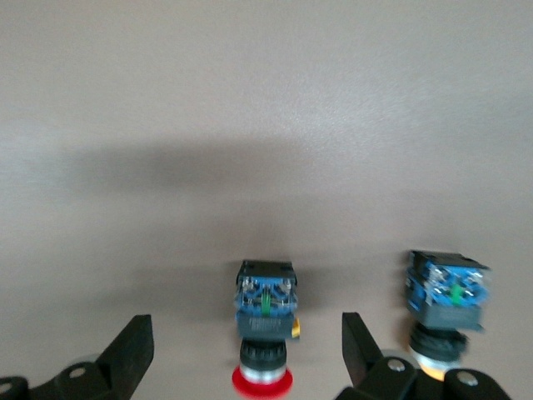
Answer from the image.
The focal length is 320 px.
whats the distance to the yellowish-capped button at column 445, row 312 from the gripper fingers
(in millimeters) 114mm
